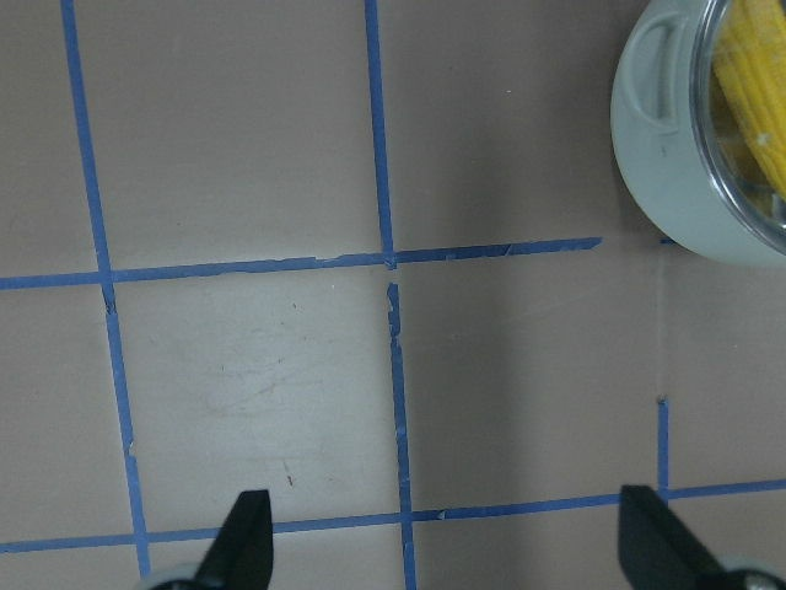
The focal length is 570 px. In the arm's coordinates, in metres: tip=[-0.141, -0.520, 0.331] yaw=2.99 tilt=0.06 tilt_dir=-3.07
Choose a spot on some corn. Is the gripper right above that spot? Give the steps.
Corn: pixel (749, 60)
Going straight down, the gripper lands at: (392, 324)
Offset right in the picture ≈ 0.244 m
Offset up in the picture ≈ 0.189 m
Picture right, in the arm's axes = (cos(yaw), sin(yaw)) = (cos(2.99), sin(2.99)) = (-0.989, 0.151)
Picture up, in the arm's axes = (-sin(yaw), cos(yaw)) = (-0.151, -0.989)
Move = offset right · picture right + offset up · picture up = 0.244 · (-0.989, 0.151) + 0.189 · (-0.151, -0.989) = (-0.270, -0.150) m
Target = tip + move = (-0.141, -0.520) + (-0.270, -0.150) = (-0.411, -0.670) m
Length of the move = √((-0.270)² + (-0.150)²) = 0.309 m
Lined up (within 0.02 m)? 0.309 ≥ 0.02, so no
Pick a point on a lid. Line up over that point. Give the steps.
Lid: pixel (738, 82)
Going straight down, the gripper lands at: (392, 324)
Offset right in the picture ≈ 0.244 m
Offset up in the picture ≈ 0.177 m
Picture right, in the arm's axes = (cos(yaw), sin(yaw)) = (cos(2.99), sin(2.99)) = (-0.989, 0.151)
Picture up, in the arm's axes = (-sin(yaw), cos(yaw)) = (-0.151, -0.989)
Move = offset right · picture right + offset up · picture up = 0.244 · (-0.989, 0.151) + 0.177 · (-0.151, -0.989) = (-0.268, -0.138) m
Target = tip + move = (-0.141, -0.520) + (-0.268, -0.138) = (-0.409, -0.658) m
Length of the move = √((-0.268)² + (-0.138)²) = 0.301 m
Already lined up (within 0.02 m)? 0.301 ≥ 0.02, so no
